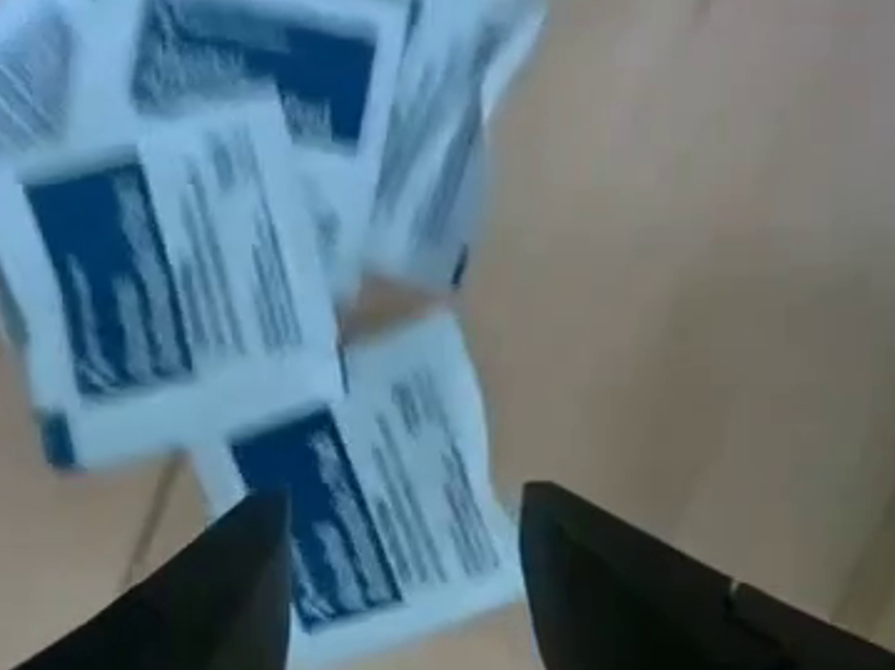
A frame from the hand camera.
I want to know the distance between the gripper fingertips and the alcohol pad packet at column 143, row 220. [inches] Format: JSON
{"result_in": 2.6}

